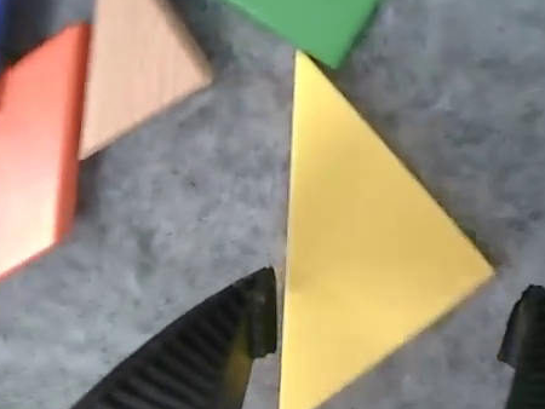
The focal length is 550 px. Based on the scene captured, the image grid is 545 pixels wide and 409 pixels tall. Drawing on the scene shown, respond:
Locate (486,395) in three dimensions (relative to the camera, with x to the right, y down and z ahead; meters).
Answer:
(0.058, 0.052, 0.149)

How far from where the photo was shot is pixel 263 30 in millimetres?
117

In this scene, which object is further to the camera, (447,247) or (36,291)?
(36,291)

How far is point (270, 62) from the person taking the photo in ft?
0.39

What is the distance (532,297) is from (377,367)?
0.05m

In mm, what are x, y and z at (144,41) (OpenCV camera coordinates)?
(-26, -33, 111)

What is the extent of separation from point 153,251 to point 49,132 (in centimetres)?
3.8

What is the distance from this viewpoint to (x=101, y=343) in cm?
15.2

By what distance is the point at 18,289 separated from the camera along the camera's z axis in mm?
147

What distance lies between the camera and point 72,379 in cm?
15.7

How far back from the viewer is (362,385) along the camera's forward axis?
0.496 feet

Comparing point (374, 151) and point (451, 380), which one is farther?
point (451, 380)

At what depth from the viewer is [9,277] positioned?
0.15 m

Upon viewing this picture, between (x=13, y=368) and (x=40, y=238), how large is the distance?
51 mm

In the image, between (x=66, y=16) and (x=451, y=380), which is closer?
(x=66, y=16)

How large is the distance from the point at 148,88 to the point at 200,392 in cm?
6.1

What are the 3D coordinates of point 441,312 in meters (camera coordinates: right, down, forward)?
(0.039, 0.025, 0.127)

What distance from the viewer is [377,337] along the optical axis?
13.0 cm

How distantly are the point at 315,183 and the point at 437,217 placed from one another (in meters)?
0.03

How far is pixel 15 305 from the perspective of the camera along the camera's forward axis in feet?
0.49

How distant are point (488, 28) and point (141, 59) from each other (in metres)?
0.07
